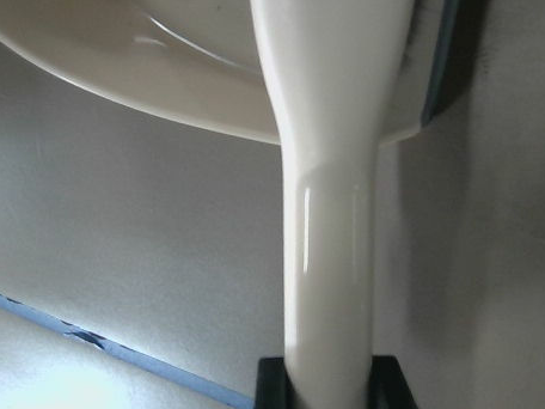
more distant of the point at column 38, row 133 / the point at column 483, row 2	the point at column 38, row 133
depth at the point at column 227, row 378	251 millimeters
larger camera distance the point at column 257, row 128 or the point at column 166, row 272	the point at column 166, row 272
farther of the point at column 488, row 292 and the point at column 301, row 248	the point at column 488, row 292
